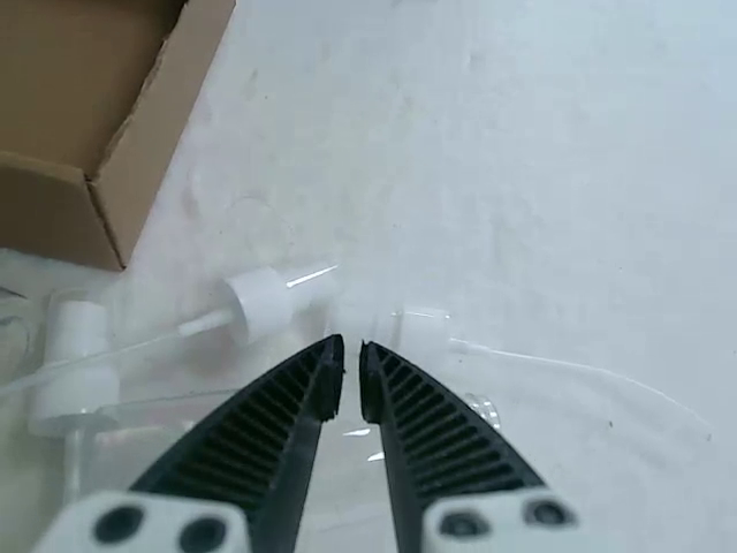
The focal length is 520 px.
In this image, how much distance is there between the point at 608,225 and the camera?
10.82 inches

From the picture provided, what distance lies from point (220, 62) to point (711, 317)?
0.28 m

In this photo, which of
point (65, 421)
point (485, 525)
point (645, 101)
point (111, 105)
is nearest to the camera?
point (485, 525)

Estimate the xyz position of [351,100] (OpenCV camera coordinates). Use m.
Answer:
(-0.015, -0.093, 0.273)

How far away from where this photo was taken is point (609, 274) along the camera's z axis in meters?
0.26

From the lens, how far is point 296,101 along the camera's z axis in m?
0.27

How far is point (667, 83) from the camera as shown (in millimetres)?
345

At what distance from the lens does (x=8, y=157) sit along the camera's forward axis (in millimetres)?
156

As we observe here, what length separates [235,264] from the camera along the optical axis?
0.22 meters

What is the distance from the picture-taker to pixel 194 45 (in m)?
0.23

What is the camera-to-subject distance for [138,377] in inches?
7.58

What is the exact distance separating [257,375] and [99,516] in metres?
0.12

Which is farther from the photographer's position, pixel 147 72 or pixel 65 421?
pixel 147 72

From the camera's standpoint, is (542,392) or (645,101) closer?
(542,392)

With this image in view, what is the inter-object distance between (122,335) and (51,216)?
0.05 metres

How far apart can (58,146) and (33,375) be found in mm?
100

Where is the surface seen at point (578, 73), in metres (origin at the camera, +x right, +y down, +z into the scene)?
(0.125, -0.128, 0.328)

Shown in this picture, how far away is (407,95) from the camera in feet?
0.93

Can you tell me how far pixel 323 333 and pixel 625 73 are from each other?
273 mm

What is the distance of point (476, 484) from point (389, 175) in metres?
0.19

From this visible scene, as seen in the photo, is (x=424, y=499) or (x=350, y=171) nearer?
(x=424, y=499)

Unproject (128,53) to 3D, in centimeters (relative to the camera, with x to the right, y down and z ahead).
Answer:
(-12.1, -10.7, 25.1)

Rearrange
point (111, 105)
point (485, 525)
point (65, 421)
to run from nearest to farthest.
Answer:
1. point (485, 525)
2. point (65, 421)
3. point (111, 105)
